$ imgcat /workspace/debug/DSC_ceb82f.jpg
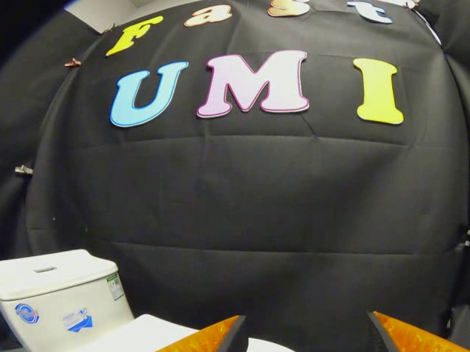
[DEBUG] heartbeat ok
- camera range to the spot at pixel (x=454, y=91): 23 inches.
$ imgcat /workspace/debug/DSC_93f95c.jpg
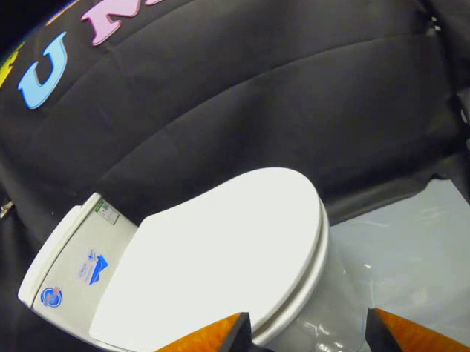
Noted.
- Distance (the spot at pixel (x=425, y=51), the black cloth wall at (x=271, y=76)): 19 inches.
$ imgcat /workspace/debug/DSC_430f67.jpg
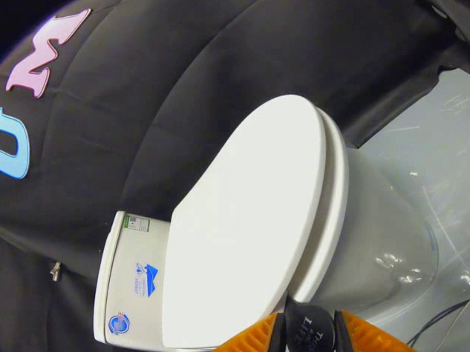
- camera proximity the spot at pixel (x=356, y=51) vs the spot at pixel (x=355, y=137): The spot at pixel (x=356, y=51).
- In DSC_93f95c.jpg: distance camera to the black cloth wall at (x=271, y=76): 24 inches.
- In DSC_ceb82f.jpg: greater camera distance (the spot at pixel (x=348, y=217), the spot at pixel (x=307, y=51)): The spot at pixel (x=307, y=51).
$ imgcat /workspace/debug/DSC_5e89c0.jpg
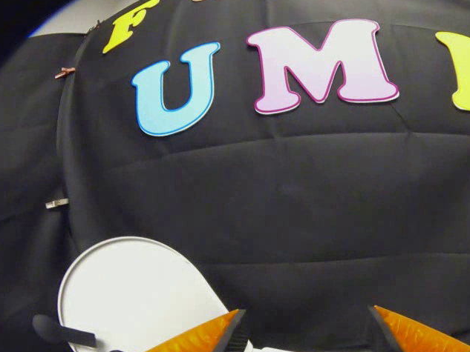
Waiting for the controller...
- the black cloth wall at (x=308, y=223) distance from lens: 24 inches.
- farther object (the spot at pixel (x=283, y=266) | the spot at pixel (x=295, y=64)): The spot at pixel (x=283, y=266).
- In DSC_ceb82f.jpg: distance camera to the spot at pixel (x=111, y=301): 18 inches.
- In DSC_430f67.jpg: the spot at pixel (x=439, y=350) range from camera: 9 inches.
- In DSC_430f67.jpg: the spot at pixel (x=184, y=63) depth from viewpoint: 23 inches.
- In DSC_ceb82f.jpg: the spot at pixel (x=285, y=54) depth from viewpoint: 30 inches.
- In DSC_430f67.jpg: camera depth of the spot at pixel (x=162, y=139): 28 inches.
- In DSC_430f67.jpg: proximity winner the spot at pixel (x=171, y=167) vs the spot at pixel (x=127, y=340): The spot at pixel (x=127, y=340).
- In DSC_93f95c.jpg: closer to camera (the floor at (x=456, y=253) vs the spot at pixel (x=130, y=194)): The floor at (x=456, y=253).
